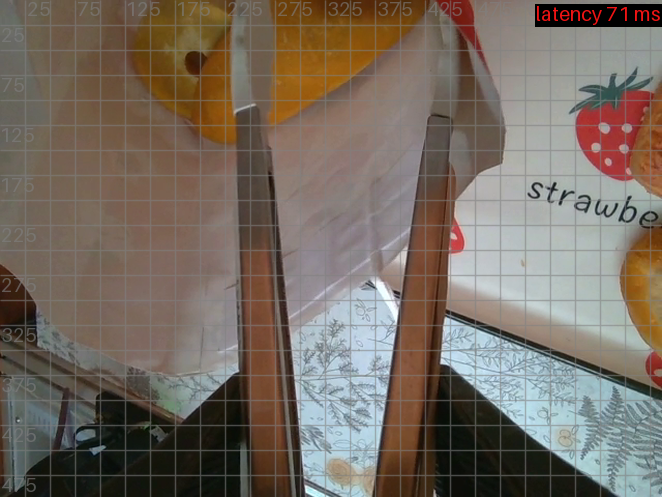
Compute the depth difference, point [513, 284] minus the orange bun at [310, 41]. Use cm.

Approximately 7.9cm.

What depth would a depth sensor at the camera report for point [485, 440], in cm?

Approximately 6.1cm.

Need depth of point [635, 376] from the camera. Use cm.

Approximately 26.0cm.

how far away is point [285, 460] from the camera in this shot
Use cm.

Approximately 7.1cm.

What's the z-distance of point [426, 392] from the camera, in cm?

Approximately 7.8cm.

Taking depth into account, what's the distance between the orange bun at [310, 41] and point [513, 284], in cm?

Approximately 20.9cm.

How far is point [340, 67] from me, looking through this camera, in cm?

Approximately 22.0cm.

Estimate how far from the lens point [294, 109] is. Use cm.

Approximately 24.2cm.

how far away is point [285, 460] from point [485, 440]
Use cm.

Approximately 3.4cm.

